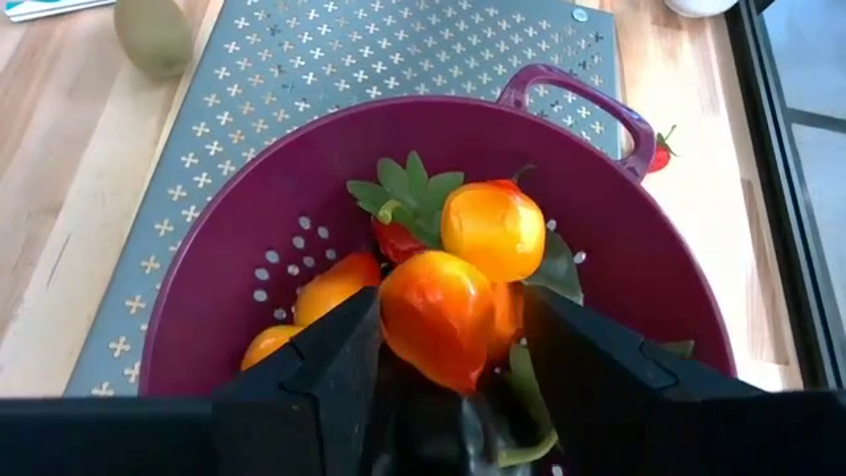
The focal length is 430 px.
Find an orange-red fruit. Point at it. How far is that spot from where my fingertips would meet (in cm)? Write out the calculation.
Where the fingertips would meet: pixel (463, 308), depth ≈ 10.9 cm
Orange-red fruit: pixel (436, 317), depth ≈ 10.2 cm
Ahead = object depth - fingertip depth = 10.2 - 10.9 = -0.7 cm
Right of the fingertips ≈ -0.7 cm
Down from the fingertips ≈ 0.1 cm
Total distance = sqrt(ahead^2 + right^2 + down^2) = sqrt((-0.7)^2 + (-0.7)^2 + 0.1^2) = 1.0 cm
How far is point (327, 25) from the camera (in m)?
0.222
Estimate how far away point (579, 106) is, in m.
0.229
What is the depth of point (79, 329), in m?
0.272
